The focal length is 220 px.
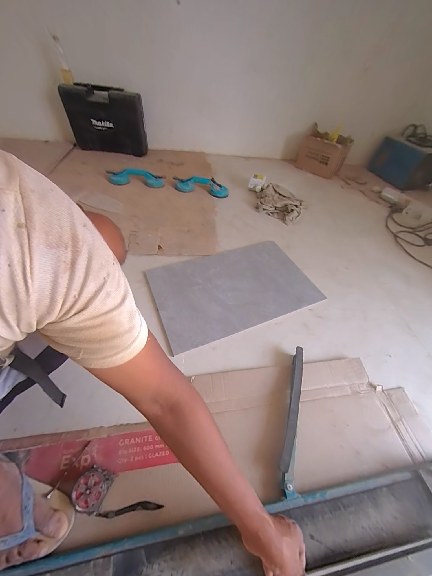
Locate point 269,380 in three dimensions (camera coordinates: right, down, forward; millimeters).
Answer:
(152, 261, 615)

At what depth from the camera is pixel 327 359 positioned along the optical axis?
0.67 m

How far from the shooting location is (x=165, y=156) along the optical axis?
1557 millimetres

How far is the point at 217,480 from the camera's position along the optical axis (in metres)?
0.31

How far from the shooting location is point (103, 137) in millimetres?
1595

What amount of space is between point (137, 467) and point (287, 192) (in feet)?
4.48

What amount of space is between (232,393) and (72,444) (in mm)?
387

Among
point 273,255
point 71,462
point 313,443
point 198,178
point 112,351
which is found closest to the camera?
point 112,351

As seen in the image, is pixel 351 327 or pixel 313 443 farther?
pixel 351 327

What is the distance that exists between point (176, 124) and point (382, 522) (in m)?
2.05

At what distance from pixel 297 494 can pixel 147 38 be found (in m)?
1.67

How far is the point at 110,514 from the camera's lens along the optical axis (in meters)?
0.43

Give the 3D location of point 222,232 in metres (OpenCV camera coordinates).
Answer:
(0.031, -0.276, 1.072)

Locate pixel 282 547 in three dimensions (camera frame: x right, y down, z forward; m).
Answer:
(0.096, 0.371, 0.312)

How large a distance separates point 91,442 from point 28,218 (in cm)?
54.0

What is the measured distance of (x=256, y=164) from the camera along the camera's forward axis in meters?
1.65

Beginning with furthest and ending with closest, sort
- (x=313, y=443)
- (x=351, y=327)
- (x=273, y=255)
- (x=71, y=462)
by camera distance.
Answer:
1. (x=273, y=255)
2. (x=351, y=327)
3. (x=313, y=443)
4. (x=71, y=462)

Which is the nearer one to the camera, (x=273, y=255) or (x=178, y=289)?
(x=178, y=289)

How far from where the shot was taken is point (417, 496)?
1.506 ft

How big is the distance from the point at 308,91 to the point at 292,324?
2.561 feet

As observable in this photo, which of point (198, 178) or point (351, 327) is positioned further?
point (198, 178)

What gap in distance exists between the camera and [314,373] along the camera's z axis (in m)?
0.64

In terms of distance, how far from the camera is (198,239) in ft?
3.31
